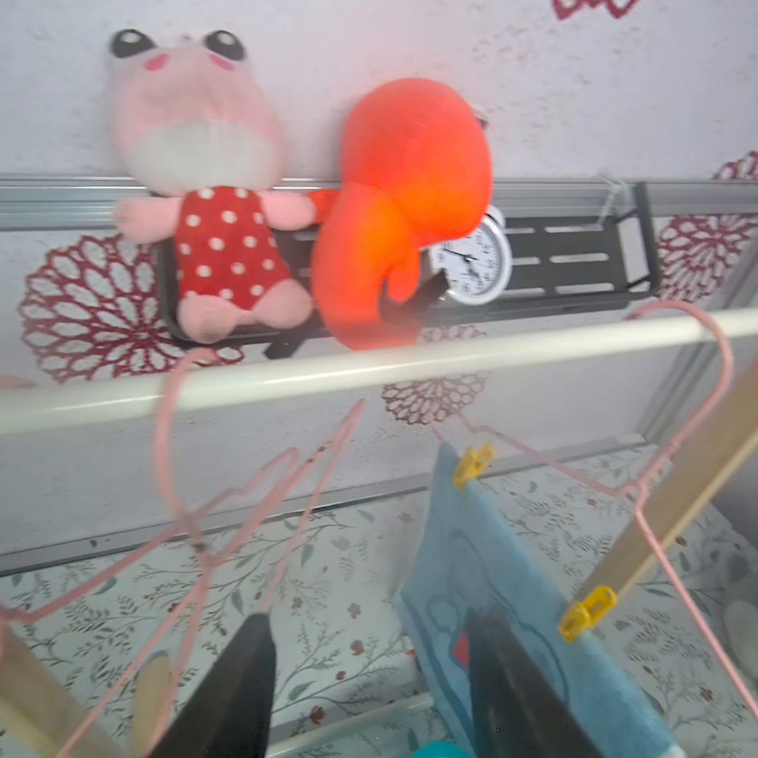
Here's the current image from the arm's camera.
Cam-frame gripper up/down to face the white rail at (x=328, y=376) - Up.
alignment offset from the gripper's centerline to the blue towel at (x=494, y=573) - 97 millimeters right / 228 millimeters down.
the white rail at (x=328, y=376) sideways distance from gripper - 19 millimeters left.
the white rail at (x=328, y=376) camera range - 157 millimeters.
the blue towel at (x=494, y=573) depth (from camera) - 388 millimeters.
